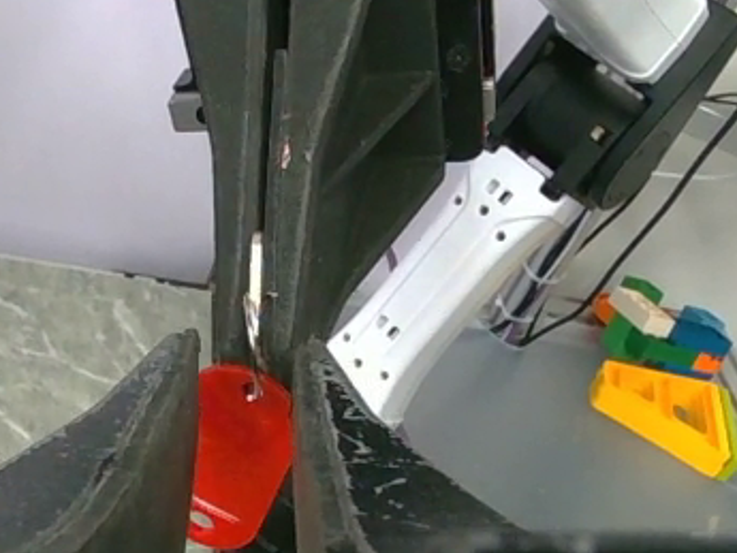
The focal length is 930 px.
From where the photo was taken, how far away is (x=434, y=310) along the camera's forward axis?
1.831ft

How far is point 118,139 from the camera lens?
2.543 feet

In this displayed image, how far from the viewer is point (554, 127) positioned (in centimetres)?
52.5

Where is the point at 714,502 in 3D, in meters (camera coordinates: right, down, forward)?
(0.311, 0.205, 0.874)

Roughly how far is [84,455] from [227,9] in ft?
0.329

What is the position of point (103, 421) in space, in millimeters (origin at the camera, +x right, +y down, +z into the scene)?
(-30, 16, 102)

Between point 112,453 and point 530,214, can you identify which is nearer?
point 112,453

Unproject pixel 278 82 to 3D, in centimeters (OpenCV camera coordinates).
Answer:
(-1.6, -3.5, 16.4)

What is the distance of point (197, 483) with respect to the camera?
15.0 centimetres

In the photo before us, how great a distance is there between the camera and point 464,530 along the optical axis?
75 millimetres

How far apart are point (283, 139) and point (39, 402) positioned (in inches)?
23.52

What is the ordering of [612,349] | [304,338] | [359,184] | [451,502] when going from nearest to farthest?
1. [451,502]
2. [304,338]
3. [359,184]
4. [612,349]

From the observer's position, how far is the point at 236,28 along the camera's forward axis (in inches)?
6.52

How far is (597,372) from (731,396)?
0.165 metres

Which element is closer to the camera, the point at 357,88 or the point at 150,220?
the point at 357,88

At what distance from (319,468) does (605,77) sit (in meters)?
0.449

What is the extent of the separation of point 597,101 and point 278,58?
376mm

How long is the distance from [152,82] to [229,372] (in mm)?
632

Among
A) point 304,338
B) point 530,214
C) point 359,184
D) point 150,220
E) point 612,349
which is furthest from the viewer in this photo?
point 612,349

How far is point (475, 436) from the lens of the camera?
0.830 m

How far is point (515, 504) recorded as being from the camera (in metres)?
0.787

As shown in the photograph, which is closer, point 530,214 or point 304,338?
point 304,338

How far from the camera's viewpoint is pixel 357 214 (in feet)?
0.615
